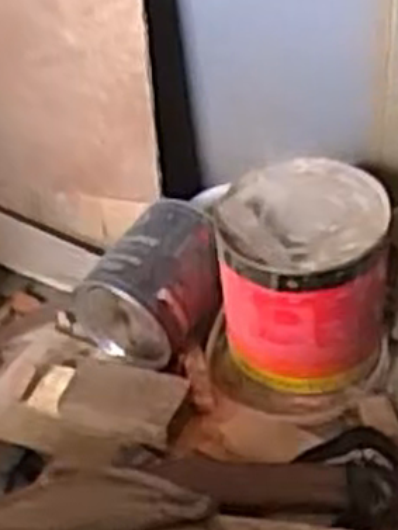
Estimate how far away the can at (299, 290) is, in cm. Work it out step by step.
Edges: (303, 157), (303, 422)
True span ≈ 24.1 cm
Apparent span = 422 − 157 = 265 px
Focal length ≈ 1110 px
Distance from the camera = focal length × true span ÷ apparent span = 1110 × 24.1 ÷ 265 = 100.9 cm
